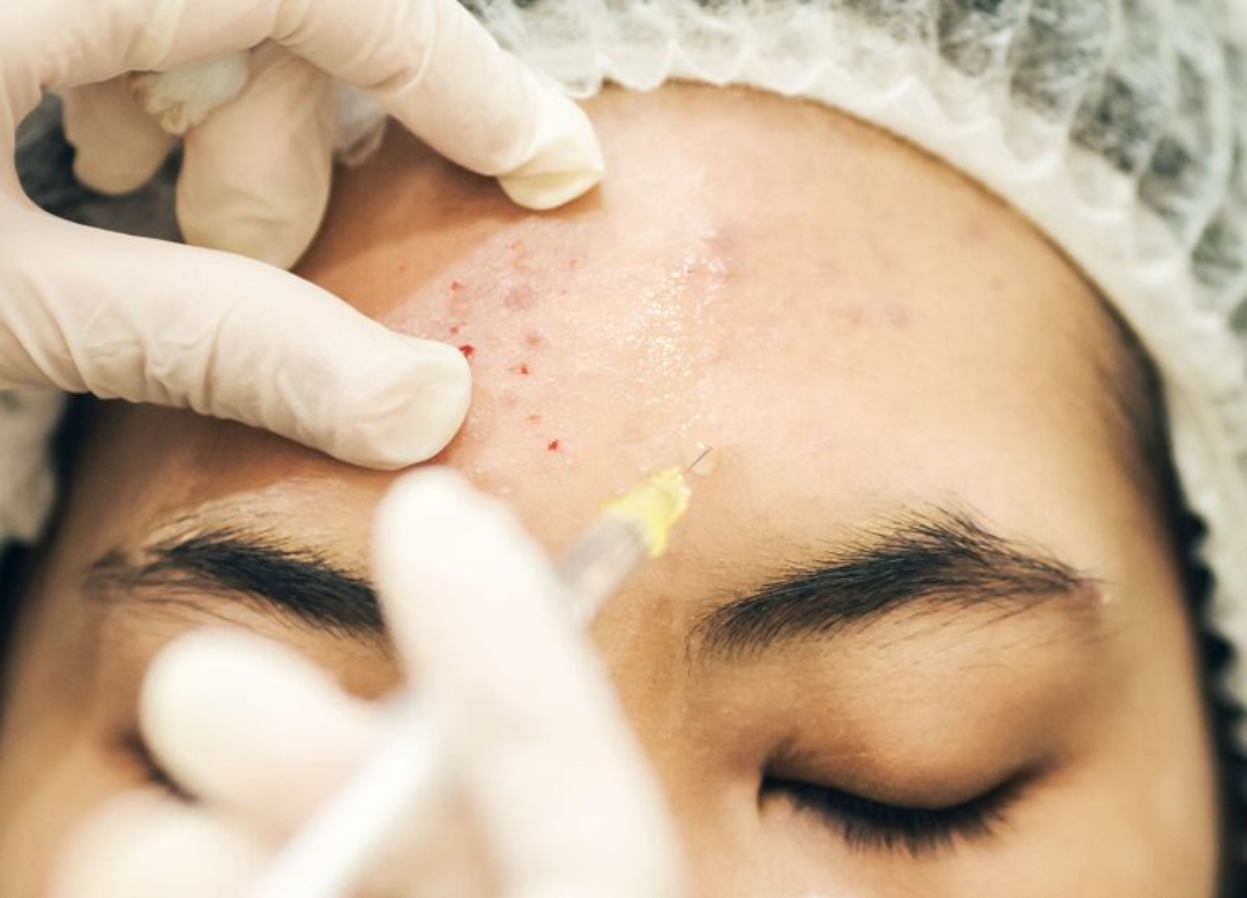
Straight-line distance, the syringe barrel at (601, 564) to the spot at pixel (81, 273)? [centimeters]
7.4 cm
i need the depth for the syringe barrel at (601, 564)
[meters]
0.161 m
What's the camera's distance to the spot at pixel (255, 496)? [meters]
0.202 m
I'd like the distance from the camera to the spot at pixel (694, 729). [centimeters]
20.0 cm
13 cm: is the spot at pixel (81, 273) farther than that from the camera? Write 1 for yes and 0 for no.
1
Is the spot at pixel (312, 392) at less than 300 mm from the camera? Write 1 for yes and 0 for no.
1
